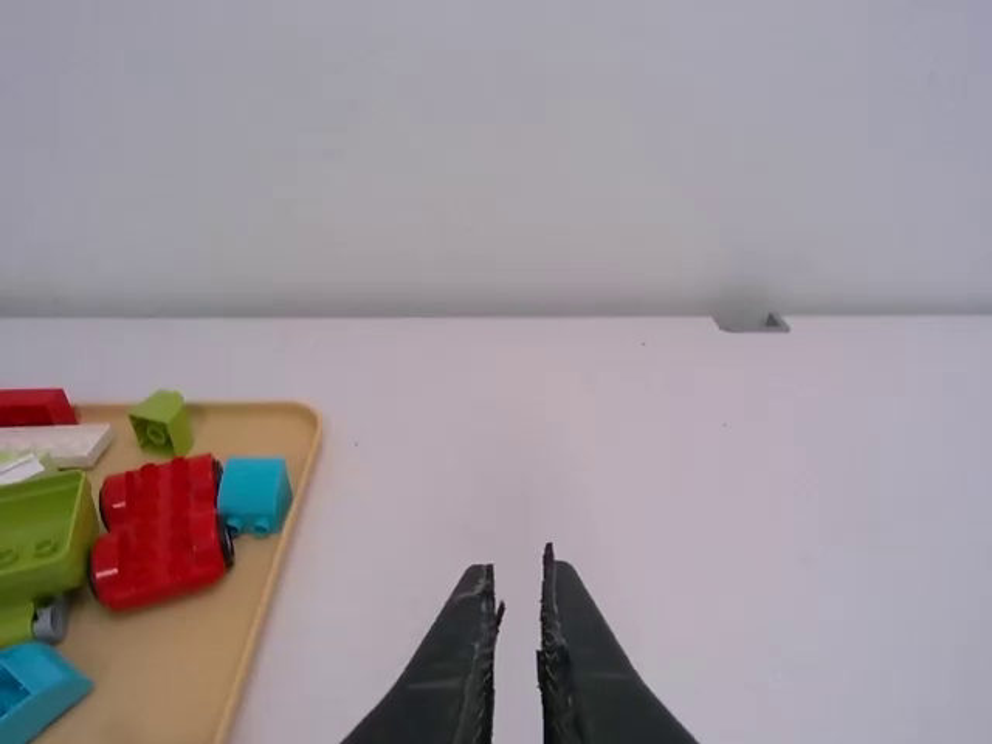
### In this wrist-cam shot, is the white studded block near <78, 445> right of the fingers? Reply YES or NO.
NO

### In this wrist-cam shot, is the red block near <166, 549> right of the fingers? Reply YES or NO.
NO

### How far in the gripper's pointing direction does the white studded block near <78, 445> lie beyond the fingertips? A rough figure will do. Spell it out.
Twenty-five centimetres

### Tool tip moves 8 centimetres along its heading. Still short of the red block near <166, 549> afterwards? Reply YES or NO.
YES

